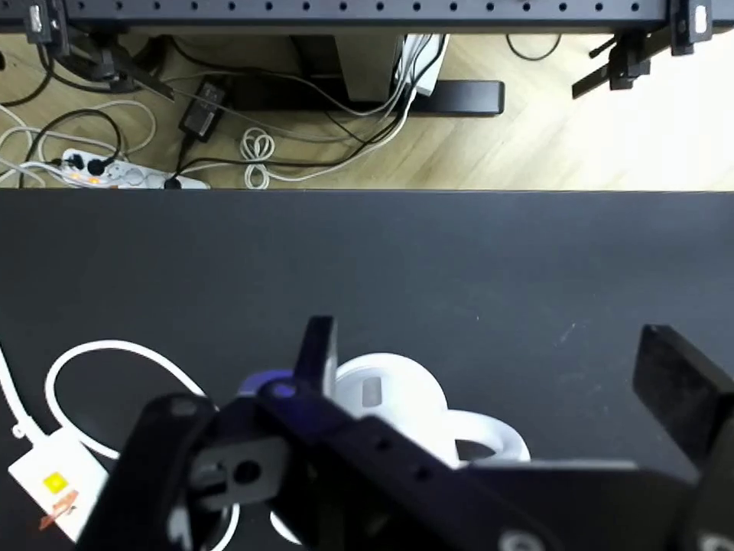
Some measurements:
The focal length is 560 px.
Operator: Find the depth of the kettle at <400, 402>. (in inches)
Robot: Maybe 18.0in.
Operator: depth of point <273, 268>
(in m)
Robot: Depth: 0.565m.
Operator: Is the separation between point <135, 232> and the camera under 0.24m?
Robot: No.
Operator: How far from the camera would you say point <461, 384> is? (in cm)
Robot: The depth is 57.7cm.
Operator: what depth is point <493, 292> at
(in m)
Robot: Roughly 0.564m from the viewpoint.
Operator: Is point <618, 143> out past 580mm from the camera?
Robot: Yes.
